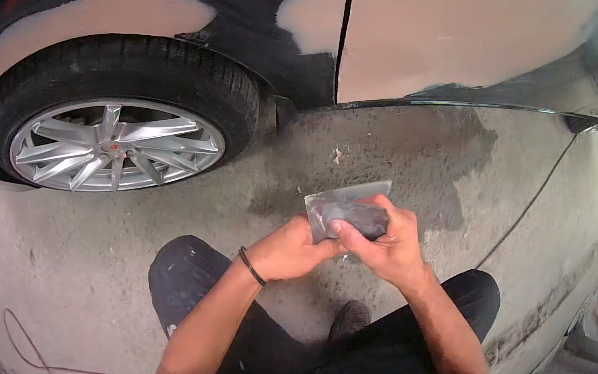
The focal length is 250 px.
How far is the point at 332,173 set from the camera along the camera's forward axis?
28.95 inches

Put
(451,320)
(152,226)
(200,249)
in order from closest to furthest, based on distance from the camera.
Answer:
(451,320), (200,249), (152,226)

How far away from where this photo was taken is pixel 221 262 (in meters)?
0.384

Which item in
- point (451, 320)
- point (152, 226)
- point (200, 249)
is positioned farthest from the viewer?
point (152, 226)

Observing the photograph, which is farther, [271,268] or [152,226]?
[152,226]

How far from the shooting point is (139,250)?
0.649 m

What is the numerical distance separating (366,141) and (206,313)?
0.667 m

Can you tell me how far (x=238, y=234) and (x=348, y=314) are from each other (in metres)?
0.395

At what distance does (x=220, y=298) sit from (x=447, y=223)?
77.7cm

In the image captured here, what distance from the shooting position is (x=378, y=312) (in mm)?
667

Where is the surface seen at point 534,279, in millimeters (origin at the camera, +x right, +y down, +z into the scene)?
(1211, 455, 786)

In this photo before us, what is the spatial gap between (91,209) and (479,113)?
1.552 m

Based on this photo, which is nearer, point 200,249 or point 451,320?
point 451,320

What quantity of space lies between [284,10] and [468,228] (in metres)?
0.922

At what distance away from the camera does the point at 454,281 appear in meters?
0.365

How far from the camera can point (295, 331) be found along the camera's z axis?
644 mm

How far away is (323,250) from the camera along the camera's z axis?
31.5cm

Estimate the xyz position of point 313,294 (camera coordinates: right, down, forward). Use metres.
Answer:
(0.039, 0.306, 0.670)

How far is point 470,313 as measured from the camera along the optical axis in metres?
0.312

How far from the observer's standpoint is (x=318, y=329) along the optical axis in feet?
2.108

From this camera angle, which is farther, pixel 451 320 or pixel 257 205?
pixel 257 205

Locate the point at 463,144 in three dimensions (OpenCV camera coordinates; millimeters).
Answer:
(635, -179, 814)

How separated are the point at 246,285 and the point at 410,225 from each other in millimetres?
212
